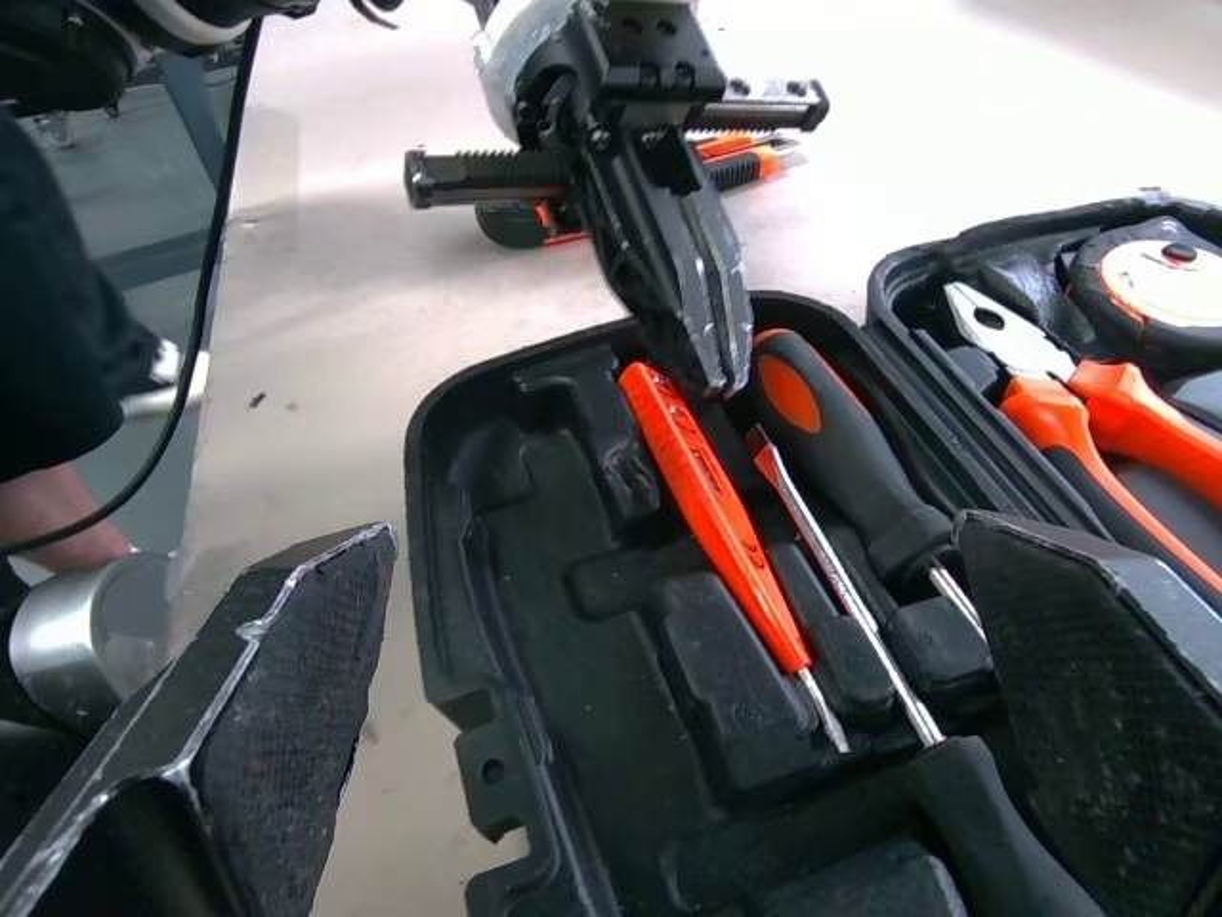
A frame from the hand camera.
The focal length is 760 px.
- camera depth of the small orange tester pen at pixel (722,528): 19.0cm
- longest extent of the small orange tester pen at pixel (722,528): 11.8cm
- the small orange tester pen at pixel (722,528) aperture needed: 1.3cm
